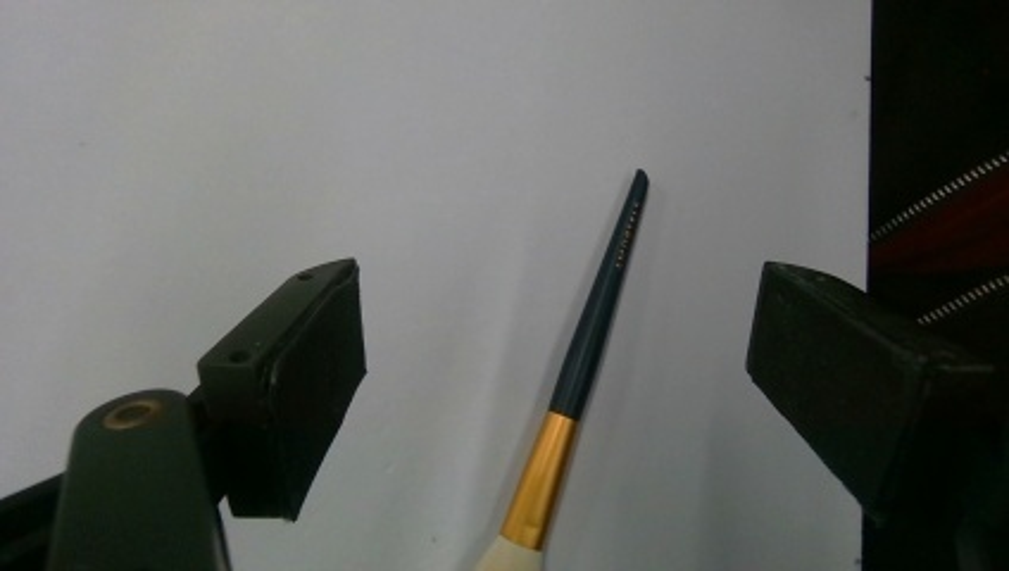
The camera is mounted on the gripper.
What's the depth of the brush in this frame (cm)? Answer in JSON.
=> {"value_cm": 18.4}
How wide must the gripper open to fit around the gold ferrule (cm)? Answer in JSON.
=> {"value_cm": 1.4}
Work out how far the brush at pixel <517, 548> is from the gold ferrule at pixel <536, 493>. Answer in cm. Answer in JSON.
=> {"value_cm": 2.1}
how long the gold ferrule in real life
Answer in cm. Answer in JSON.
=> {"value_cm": 4.6}
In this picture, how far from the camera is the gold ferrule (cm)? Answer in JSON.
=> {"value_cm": 18.4}
